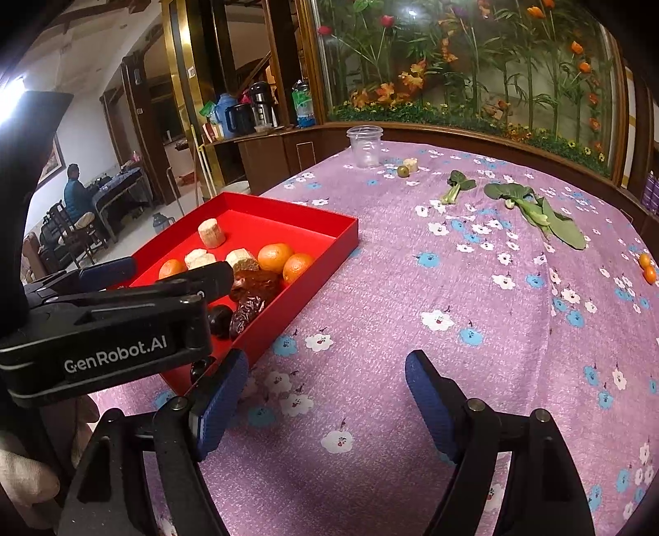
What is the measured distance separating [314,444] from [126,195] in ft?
13.930

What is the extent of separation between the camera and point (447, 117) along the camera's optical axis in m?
1.000

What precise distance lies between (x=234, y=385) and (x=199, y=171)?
235.7 cm

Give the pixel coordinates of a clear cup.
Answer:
(365,146)

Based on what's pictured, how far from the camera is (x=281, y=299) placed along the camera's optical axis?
0.191 m

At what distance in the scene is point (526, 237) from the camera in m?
0.257

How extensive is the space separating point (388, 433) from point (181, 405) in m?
0.121

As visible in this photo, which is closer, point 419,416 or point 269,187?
point 419,416

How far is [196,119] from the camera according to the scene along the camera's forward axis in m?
1.569

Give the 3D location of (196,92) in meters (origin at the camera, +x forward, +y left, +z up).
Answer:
(1.397, 1.045, 1.550)

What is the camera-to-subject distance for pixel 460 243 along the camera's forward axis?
0.265m

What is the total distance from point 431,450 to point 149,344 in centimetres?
15.5

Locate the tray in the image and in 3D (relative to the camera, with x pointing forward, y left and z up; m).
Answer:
(330,264), at (0.242, -0.004, 0.019)

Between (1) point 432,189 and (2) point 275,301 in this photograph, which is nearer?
(2) point 275,301

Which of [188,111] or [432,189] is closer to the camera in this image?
[432,189]

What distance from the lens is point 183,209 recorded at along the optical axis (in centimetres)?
262.3

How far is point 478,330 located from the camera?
0.584 ft

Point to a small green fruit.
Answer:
(403, 170)

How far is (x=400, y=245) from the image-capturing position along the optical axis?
0.901ft

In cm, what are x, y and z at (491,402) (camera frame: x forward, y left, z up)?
(13.3, -11.4, -8.1)
